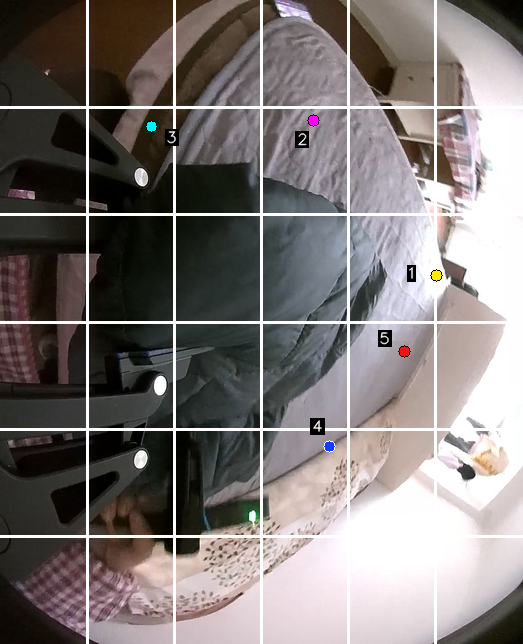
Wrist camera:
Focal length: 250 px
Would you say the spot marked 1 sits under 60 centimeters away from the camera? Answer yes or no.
no
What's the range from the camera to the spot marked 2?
roughly 23.0 centimeters
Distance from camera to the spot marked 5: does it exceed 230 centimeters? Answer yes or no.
no
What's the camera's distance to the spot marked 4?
roughly 104.8 centimeters
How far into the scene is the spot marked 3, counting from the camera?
roughly 14.6 centimeters
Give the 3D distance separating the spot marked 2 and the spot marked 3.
roughly 20.0 centimeters
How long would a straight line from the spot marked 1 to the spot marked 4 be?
roughly 104.3 centimeters
